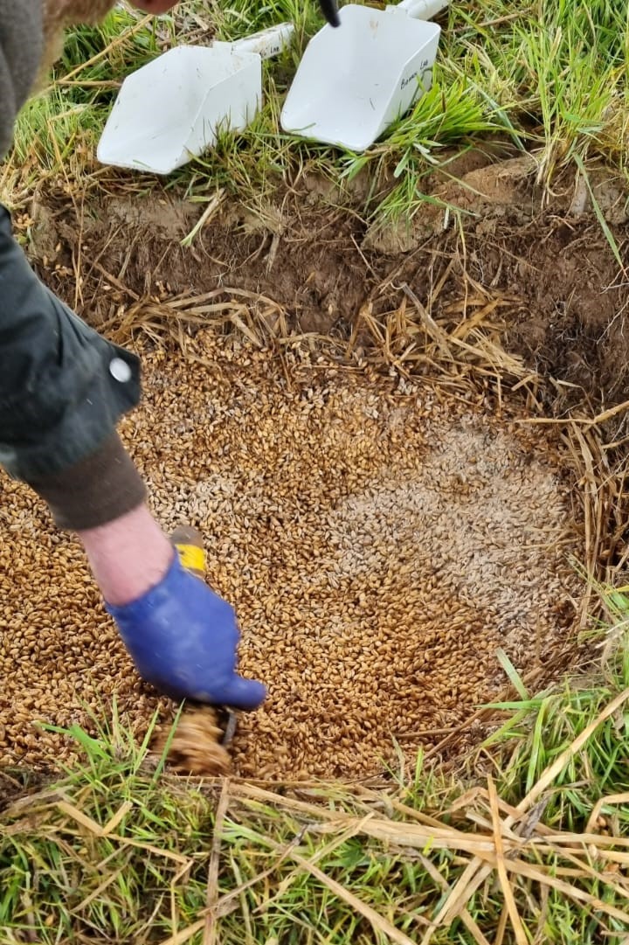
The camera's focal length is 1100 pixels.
- range the dark sleeve cuff at (x=93, y=489) to the white plastic scoop at (x=188, y=102): 605 mm
- gripper opening for the blue rubber glove: 98 mm
- the white plastic scoop at (x=188, y=102) width (real): 120 mm
- the dark sleeve cuff grip opening: 78 mm
